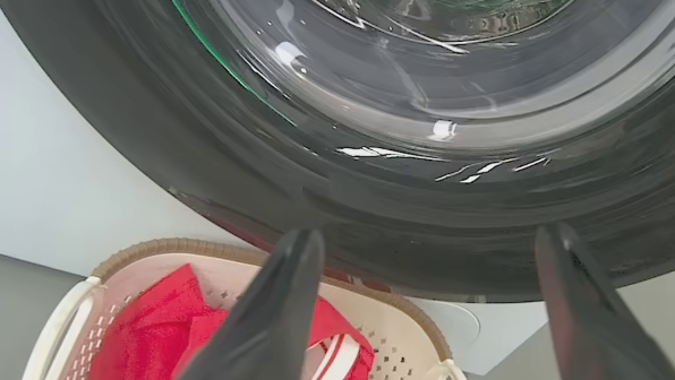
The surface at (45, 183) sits 45.4 centimeters from the camera.
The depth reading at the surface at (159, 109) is 35.2 centimeters.
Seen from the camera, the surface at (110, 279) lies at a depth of 42.2 centimeters.
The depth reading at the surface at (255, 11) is 35.0 centimeters.
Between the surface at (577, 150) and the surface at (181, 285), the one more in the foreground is the surface at (577, 150).
